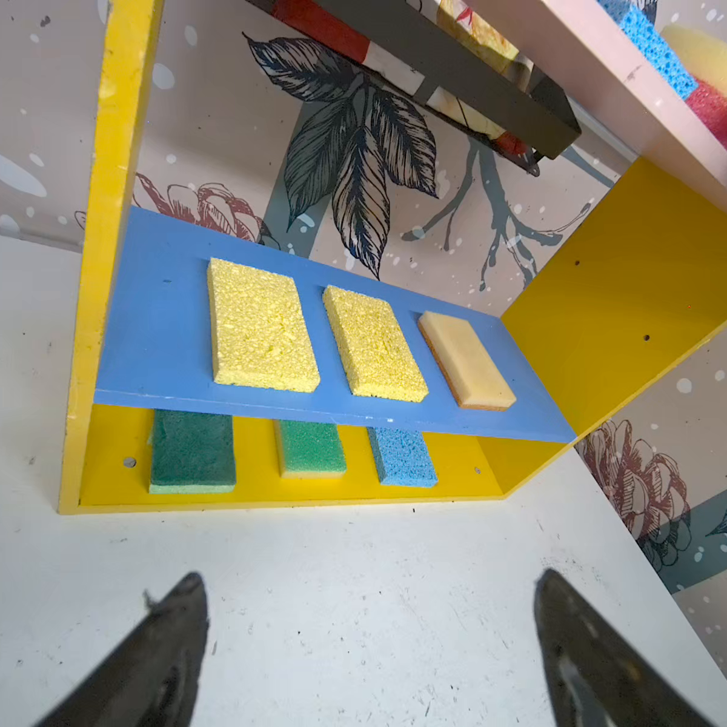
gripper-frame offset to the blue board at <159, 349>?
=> left 14.2 cm, down 3.4 cm, forward 18.7 cm
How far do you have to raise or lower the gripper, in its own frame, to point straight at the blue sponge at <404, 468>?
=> down 24.4 cm
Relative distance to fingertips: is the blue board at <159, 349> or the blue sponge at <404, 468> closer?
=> the blue board
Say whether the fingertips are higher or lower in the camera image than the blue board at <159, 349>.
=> lower
